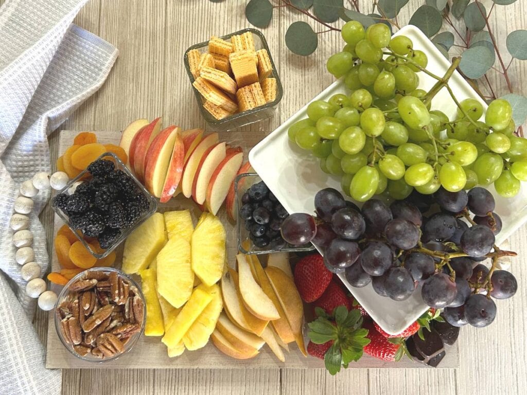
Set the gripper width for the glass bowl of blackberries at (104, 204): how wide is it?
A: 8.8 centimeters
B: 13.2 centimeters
A
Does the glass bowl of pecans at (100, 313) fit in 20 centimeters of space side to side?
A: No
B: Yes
B
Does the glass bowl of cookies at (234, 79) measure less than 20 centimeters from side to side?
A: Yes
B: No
A
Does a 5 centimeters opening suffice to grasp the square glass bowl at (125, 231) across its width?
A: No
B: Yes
A
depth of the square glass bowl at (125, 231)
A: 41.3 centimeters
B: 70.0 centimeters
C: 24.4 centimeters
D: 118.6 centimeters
B
